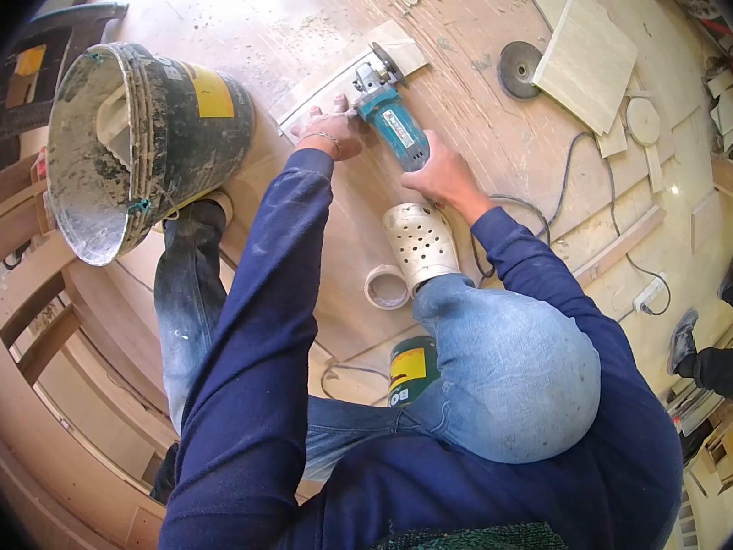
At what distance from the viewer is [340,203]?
543 millimetres

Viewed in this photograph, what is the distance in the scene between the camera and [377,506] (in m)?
0.166

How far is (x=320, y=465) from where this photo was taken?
1.173 feet

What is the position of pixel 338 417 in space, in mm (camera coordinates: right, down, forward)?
(-47, 224, 409)

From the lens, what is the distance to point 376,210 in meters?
0.527

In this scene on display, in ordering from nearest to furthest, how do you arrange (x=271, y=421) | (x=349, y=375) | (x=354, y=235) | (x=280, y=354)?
(x=271, y=421) → (x=280, y=354) → (x=354, y=235) → (x=349, y=375)

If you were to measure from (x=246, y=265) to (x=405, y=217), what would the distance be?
31.6 centimetres

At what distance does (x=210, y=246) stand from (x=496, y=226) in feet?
1.552

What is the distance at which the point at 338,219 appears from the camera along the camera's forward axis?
1.838 ft

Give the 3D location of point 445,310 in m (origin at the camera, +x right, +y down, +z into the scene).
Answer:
(0.110, 0.049, 0.383)

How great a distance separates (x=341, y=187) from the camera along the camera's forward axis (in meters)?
0.529

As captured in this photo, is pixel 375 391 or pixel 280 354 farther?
pixel 375 391

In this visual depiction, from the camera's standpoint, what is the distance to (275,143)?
1.592ft

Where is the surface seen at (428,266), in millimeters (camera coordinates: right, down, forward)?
(110, -15, 493)

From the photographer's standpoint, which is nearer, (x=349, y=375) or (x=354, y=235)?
(x=354, y=235)

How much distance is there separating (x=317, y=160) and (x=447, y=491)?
0.343 meters

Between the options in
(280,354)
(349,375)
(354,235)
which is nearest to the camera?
(280,354)

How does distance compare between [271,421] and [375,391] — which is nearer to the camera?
[271,421]

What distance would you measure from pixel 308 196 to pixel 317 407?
1.080 ft

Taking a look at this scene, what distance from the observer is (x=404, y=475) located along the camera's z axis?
206mm

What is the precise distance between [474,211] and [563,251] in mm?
350

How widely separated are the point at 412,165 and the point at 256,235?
10.71 inches

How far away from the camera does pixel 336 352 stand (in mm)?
741
